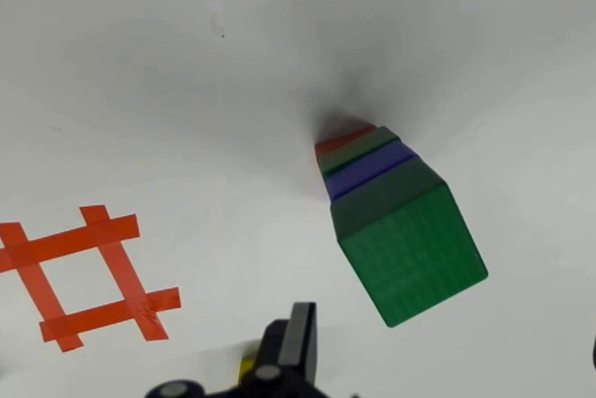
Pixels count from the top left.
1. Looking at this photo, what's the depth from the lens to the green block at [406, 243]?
The camera is 8.2 in from the green block at [406, 243].
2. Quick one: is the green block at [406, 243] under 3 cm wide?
No
